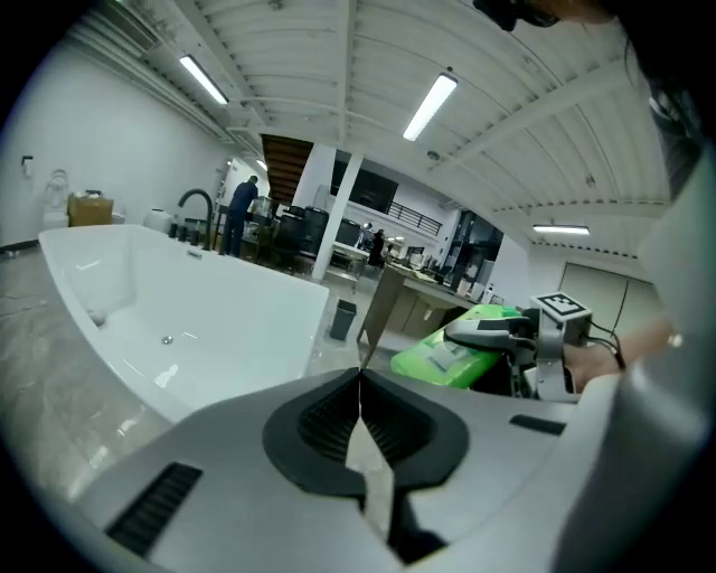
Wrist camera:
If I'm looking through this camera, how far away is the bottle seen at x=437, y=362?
0.17 metres
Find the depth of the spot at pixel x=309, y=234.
3.48 metres
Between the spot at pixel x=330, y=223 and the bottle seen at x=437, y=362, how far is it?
3.36 metres
